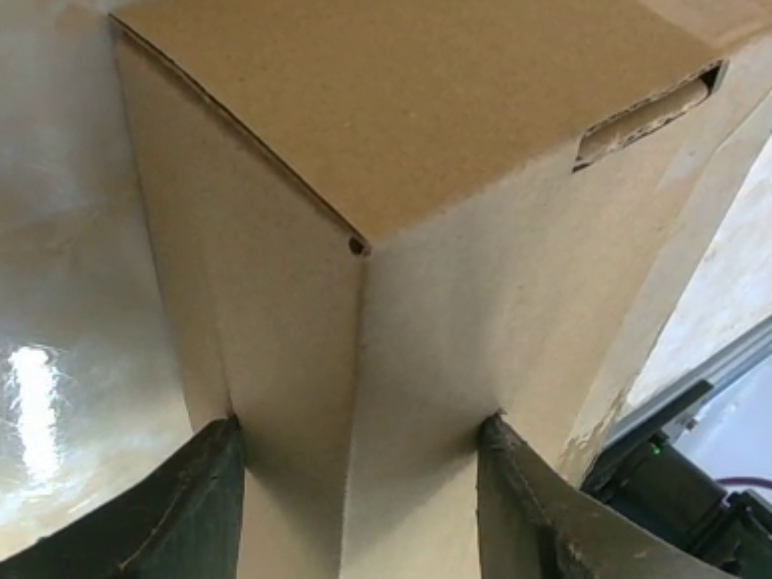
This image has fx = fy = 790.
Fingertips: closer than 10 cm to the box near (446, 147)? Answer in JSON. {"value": true}
